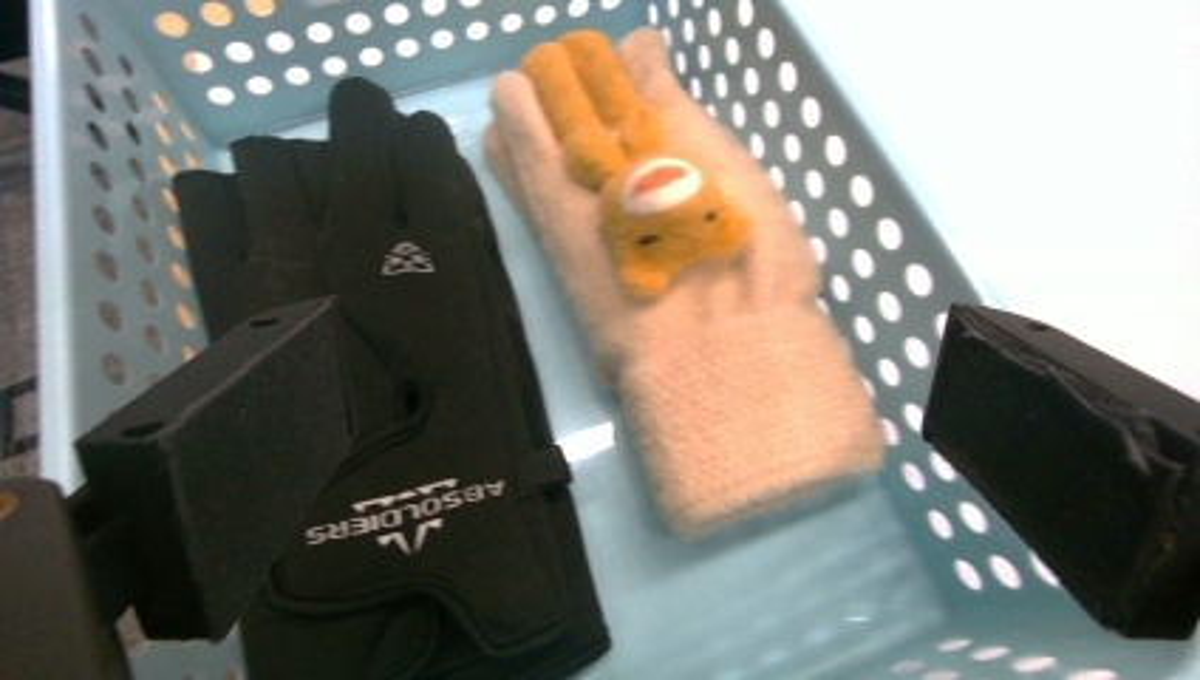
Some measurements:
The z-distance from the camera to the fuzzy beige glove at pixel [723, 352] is 7.0 inches.
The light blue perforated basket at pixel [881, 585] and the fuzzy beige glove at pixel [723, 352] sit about 3.6 inches from each other.
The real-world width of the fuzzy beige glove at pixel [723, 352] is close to 2.9 inches.
